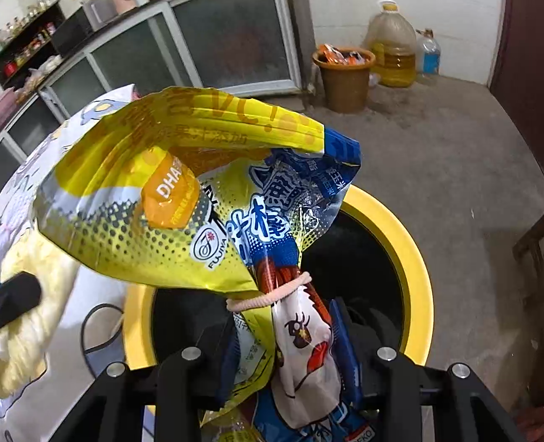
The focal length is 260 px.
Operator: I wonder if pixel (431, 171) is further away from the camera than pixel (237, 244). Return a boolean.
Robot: true
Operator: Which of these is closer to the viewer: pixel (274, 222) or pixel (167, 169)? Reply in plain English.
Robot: Pixel (167, 169) is closer.
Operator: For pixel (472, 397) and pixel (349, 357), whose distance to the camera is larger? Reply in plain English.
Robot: Looks like pixel (349, 357).
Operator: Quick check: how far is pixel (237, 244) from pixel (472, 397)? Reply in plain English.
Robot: My estimate is 10.3 centimeters.
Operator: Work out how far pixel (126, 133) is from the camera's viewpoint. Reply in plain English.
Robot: Pixel (126, 133) sits about 7.5 centimeters away.
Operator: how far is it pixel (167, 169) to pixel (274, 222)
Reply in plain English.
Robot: Around 5.3 centimeters, point to point.
